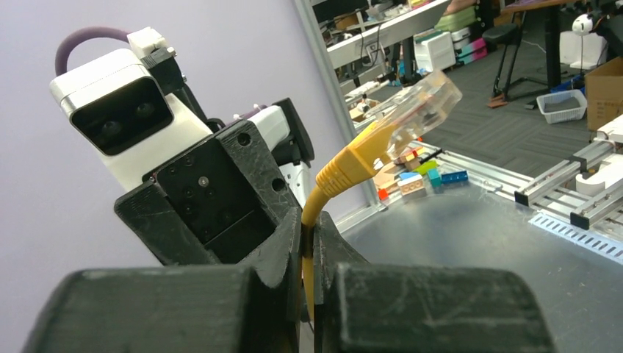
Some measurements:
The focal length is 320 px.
Between point (128, 238) and point (506, 265), the one more in the foreground is point (506, 265).
A straight line from point (527, 193) to point (248, 34) would be 67.3 cm long.
The distance from point (506, 265) to point (128, 238) is 76.0 cm.
As the crow flies, point (47, 90) to point (270, 187) is 62.4 cm.
From the lens, point (47, 90) is about 56.9 cm away.
